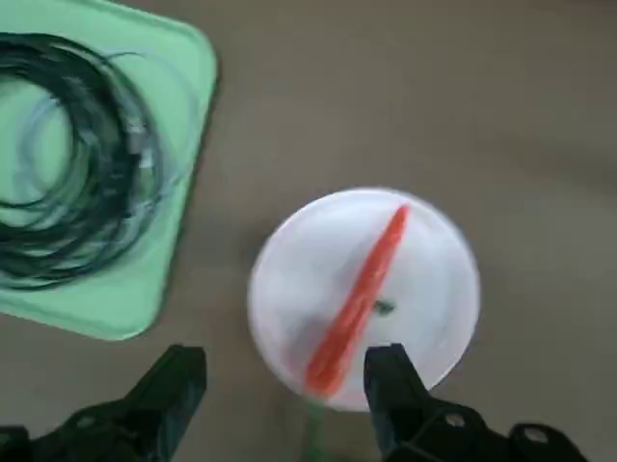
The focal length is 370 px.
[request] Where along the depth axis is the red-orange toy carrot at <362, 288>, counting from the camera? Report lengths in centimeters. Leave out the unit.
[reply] 30.5
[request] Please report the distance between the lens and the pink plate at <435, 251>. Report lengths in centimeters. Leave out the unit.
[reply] 30.8
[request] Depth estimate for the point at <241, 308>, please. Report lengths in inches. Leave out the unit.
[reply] 12.7
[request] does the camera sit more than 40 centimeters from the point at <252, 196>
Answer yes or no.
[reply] no
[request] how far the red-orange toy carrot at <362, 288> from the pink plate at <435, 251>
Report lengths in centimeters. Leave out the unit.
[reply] 6.7
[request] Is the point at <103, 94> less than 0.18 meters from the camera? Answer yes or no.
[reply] no
